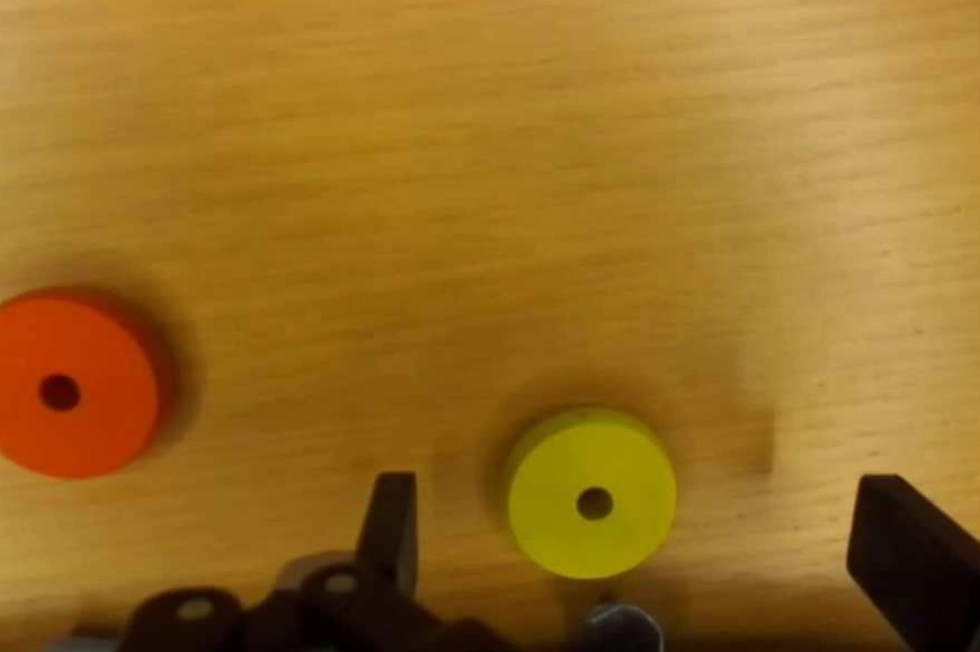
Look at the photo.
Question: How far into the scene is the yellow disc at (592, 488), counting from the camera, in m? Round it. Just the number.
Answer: 0.17

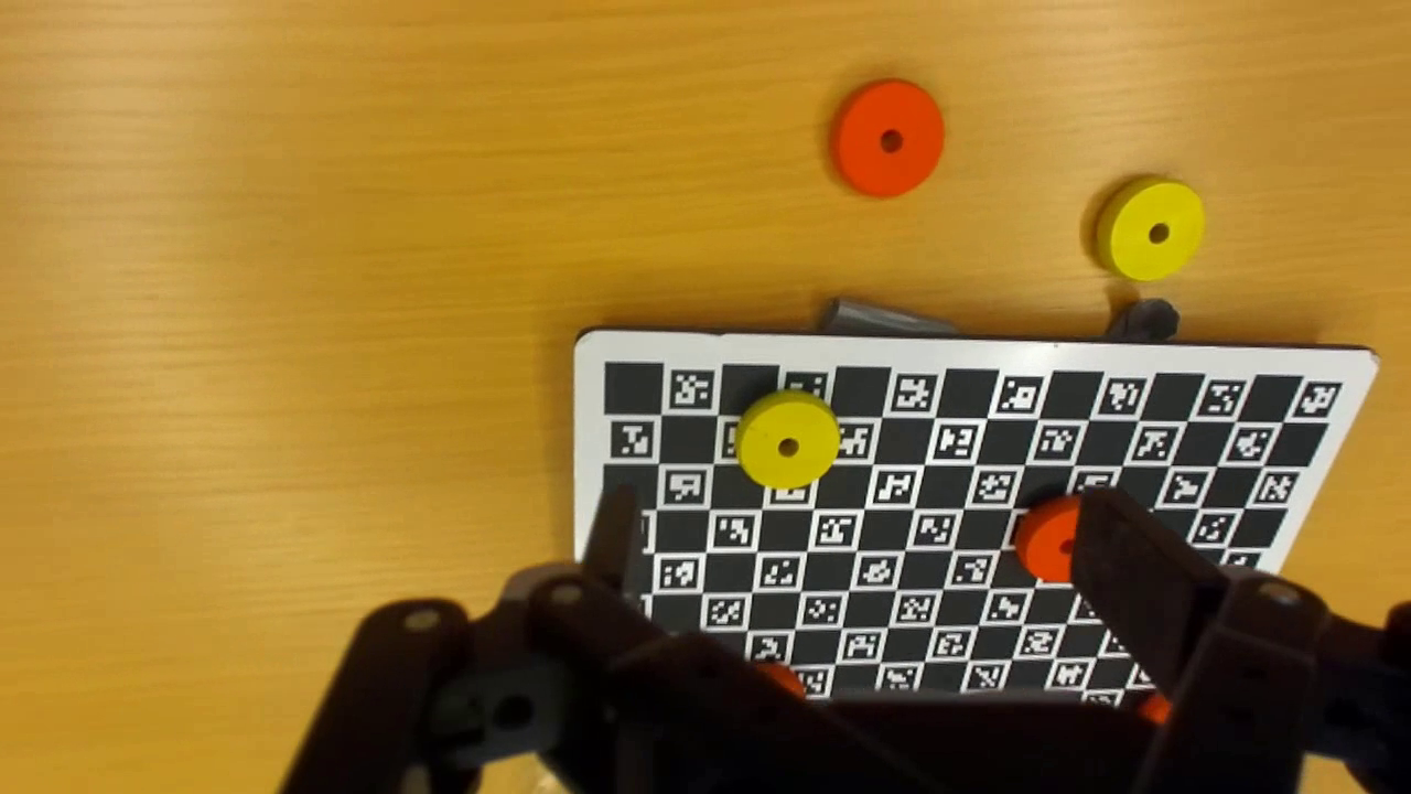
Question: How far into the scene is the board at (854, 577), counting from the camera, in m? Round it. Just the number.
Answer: 0.33

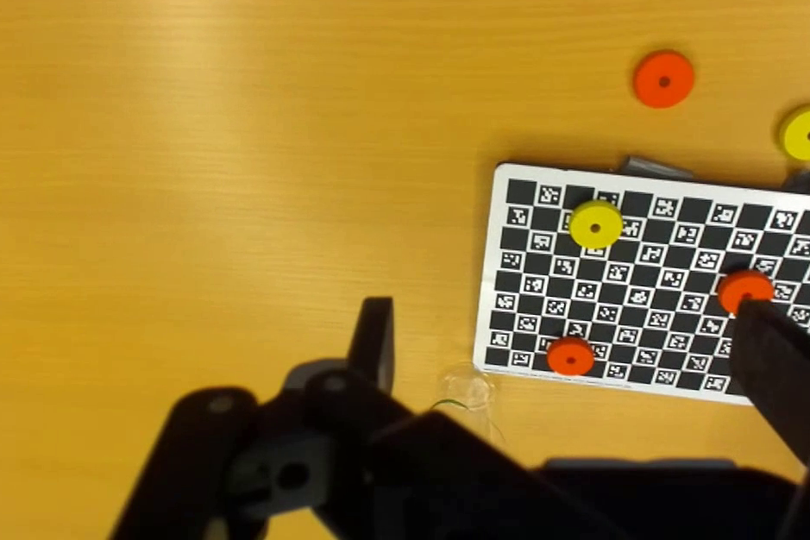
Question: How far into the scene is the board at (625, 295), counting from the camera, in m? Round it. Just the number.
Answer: 0.49

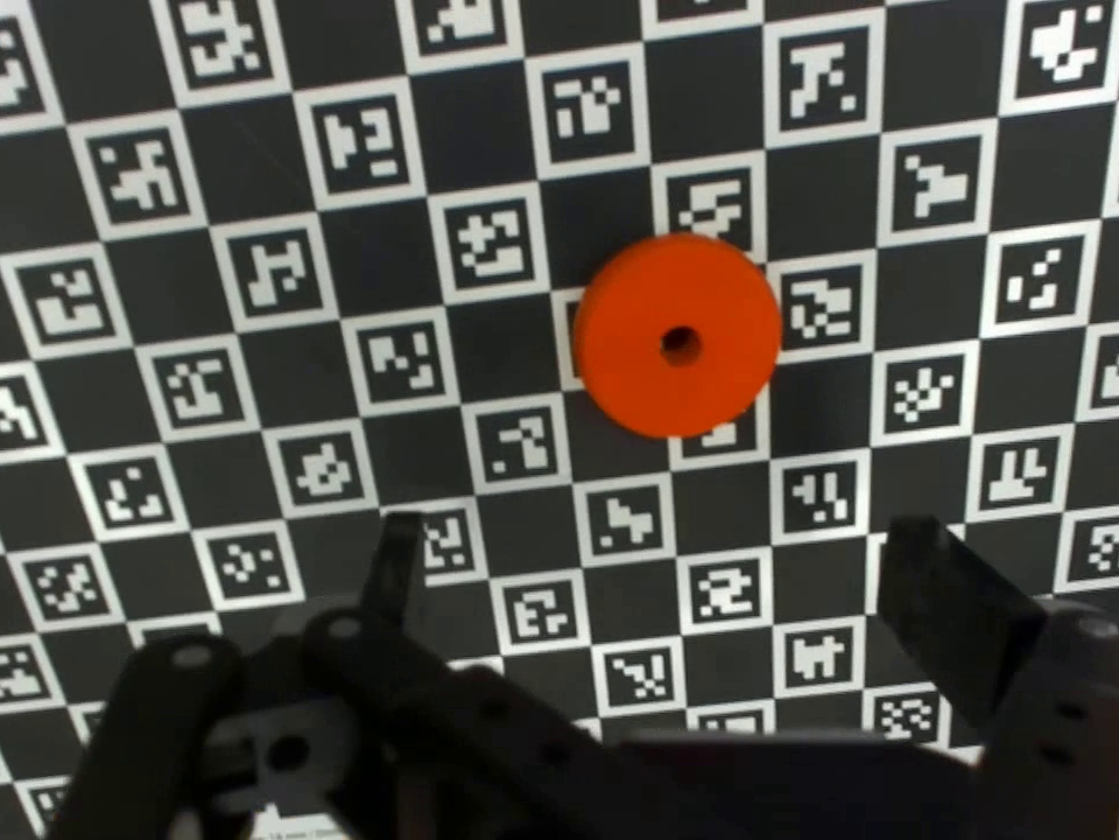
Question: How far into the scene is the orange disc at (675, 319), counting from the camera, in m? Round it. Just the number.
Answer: 0.15

